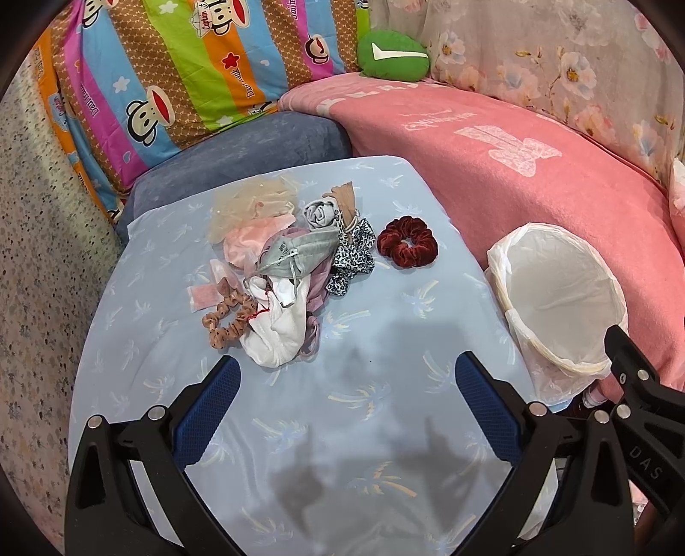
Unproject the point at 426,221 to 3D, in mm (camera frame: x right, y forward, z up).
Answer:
(117, 377, 87)

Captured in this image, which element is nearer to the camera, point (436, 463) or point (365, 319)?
point (436, 463)

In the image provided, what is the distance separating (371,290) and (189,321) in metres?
0.24

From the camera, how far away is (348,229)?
1.060 feet

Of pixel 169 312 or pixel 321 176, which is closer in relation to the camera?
pixel 169 312

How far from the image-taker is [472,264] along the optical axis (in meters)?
0.32

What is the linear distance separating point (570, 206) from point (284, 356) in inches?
19.82

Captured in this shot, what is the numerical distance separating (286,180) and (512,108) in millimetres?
896

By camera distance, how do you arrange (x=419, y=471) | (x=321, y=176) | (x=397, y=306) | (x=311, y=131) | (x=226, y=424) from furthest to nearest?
(x=311, y=131) → (x=321, y=176) → (x=397, y=306) → (x=226, y=424) → (x=419, y=471)

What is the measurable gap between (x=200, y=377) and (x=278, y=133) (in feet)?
2.51

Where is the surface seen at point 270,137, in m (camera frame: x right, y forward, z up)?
(-0.250, 0.728, 0.456)

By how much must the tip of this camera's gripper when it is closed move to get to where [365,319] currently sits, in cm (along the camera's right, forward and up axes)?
(1.9, 15.3, -0.8)

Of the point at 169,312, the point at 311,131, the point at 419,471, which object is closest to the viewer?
the point at 419,471

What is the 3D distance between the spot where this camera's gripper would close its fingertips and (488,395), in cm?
7.3

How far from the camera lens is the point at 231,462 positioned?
0.19 meters

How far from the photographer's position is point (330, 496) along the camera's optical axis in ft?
0.56

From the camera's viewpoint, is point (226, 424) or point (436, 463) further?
point (226, 424)

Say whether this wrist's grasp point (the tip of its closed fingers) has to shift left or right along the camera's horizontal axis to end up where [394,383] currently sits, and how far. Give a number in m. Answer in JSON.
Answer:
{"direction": "right", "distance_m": 0.044}

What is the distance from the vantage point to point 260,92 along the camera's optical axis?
0.83 meters

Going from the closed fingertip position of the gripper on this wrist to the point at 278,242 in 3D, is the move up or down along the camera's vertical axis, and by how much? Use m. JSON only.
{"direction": "up", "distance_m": 0.077}

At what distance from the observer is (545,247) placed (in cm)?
35.3

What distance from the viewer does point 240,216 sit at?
0.34 m

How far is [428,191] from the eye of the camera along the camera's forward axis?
1.414ft

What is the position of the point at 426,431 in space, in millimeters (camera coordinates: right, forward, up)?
(71, 204, -138)

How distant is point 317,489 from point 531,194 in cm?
51.6

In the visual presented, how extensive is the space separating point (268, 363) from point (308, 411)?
6.2 cm

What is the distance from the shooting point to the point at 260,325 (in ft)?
0.86
